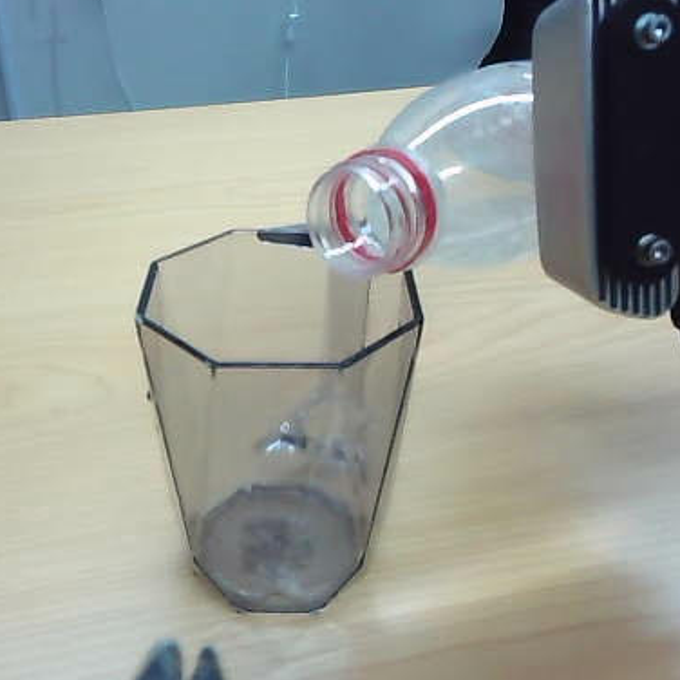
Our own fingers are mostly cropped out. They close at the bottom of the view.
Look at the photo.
Question: lateral offset of the bottle @ <442, 192> from the end effector's fingertips.
Answer: 5.4 centimeters to the right

Question: Going 8 centimeters along the direction the fingers point: short of the bottle @ <442, 192> still? True or false?
Answer: true

